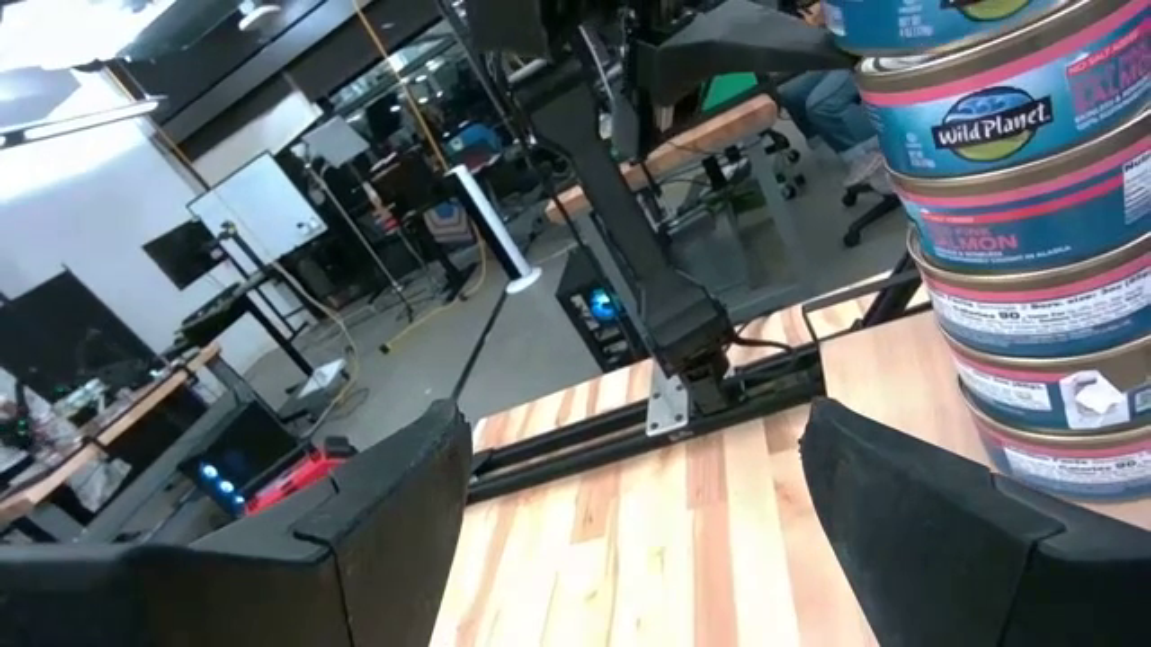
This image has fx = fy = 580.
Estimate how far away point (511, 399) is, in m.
2.846
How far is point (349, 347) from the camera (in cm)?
499.4
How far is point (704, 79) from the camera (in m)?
0.243
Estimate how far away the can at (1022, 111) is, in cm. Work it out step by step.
Physical span: about 4.0 cm
Endpoints: (1001, 36), (1036, 159)
Span in pixels = sqrt((1036 - 1001)^2 + (159 - 36)^2) = 128 px
Depth = focal length * physical span / span in pixels = 580 * 4.0 / 128 = 18.1 cm
